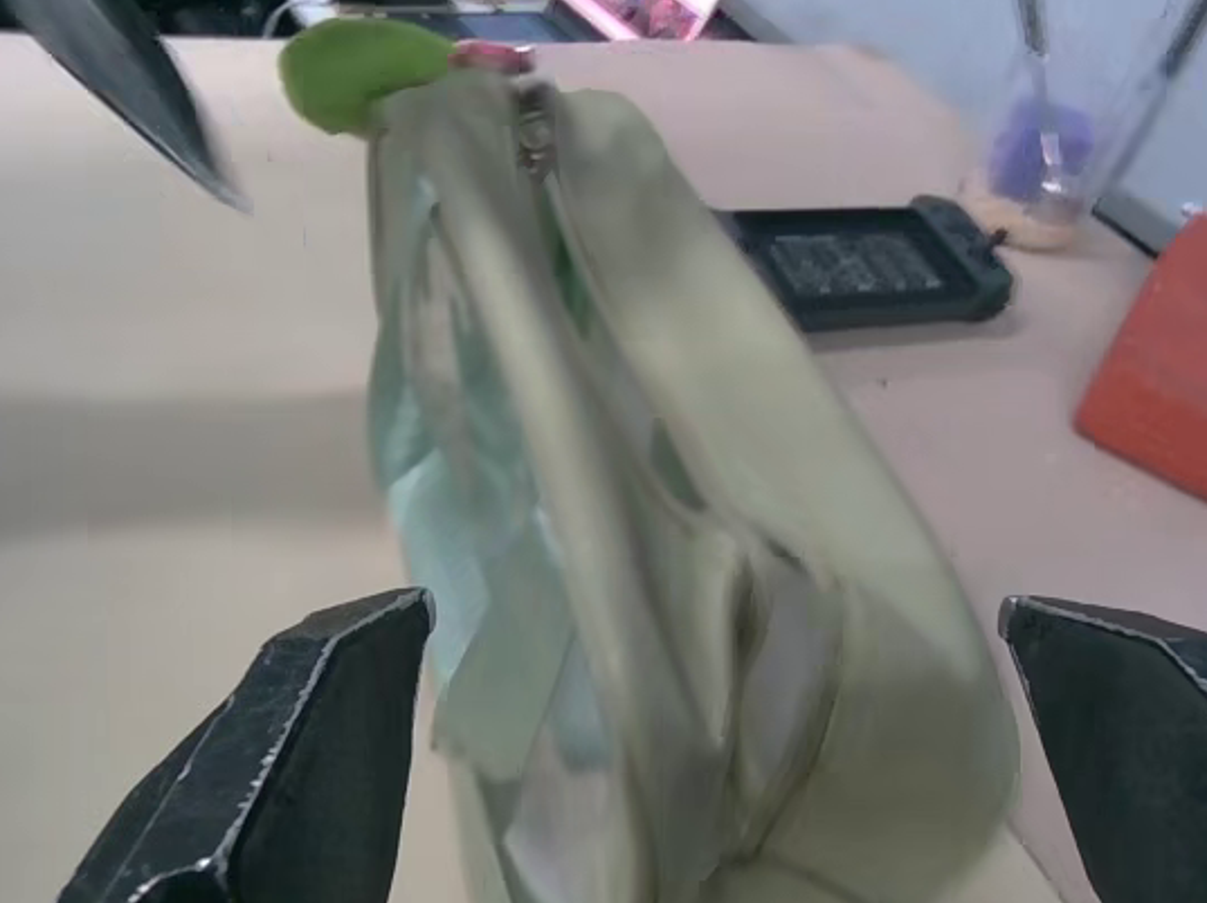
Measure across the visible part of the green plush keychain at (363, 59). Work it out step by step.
True span ≈ 4.3 cm
Edge pixels: (295, 112), (411, 23)
Span in the image = √((411 − 295)² + (112 − 23)²) = 146 px
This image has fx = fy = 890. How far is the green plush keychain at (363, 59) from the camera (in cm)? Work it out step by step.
Depth = focal length × true span / span in the image = 890 × 4.3 / 146 = 26.2 cm
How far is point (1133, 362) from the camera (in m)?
0.441
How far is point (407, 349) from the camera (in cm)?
26.3
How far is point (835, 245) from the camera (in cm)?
49.3
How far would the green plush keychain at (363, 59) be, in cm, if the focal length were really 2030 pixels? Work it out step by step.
Depth = focal length × true span / span in the image = 2030 × 4.3 / 146 = 59.8 cm
